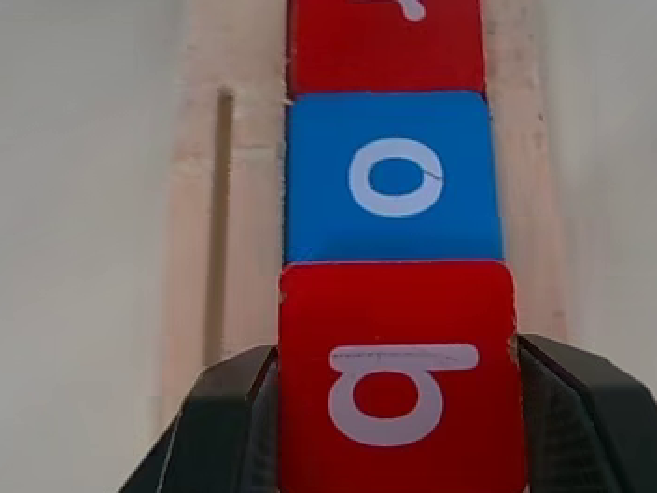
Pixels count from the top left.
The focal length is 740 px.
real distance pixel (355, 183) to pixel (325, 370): 3.2 cm.
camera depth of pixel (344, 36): 13.0 cm.
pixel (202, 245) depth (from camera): 13.0 cm.
